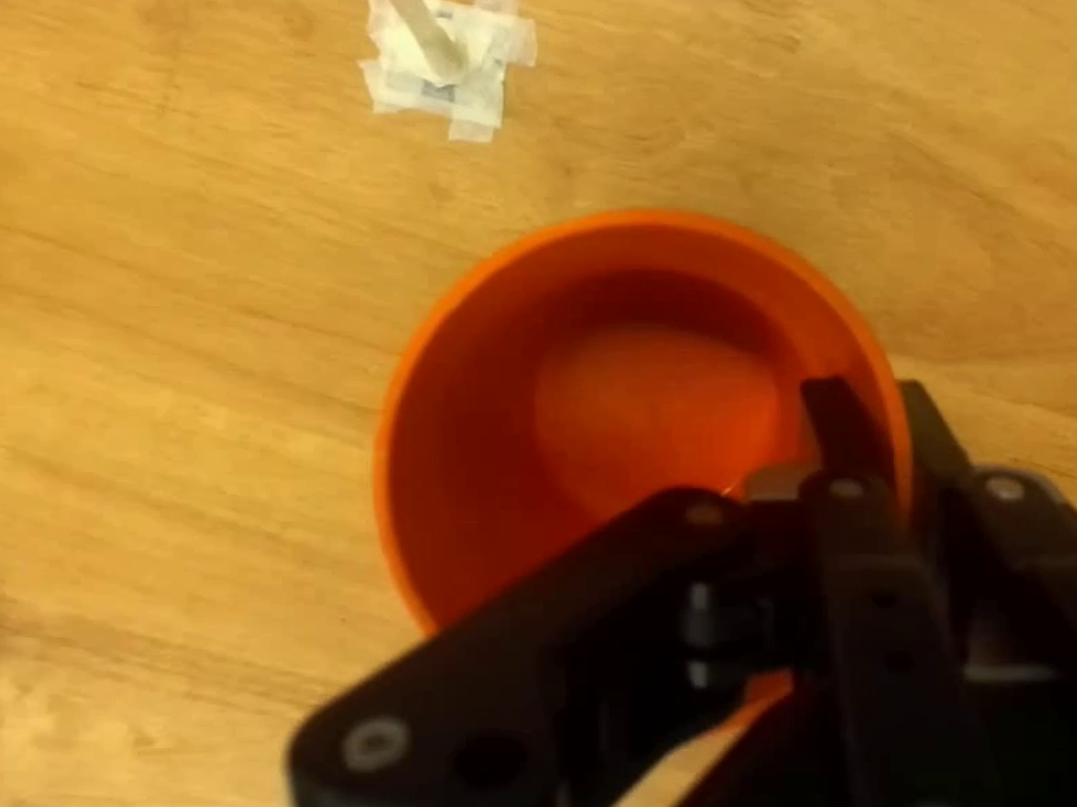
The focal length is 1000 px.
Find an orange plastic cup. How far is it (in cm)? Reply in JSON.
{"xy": [611, 356], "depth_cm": 20.6}
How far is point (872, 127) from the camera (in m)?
0.294
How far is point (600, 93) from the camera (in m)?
0.292
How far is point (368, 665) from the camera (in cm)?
32.8
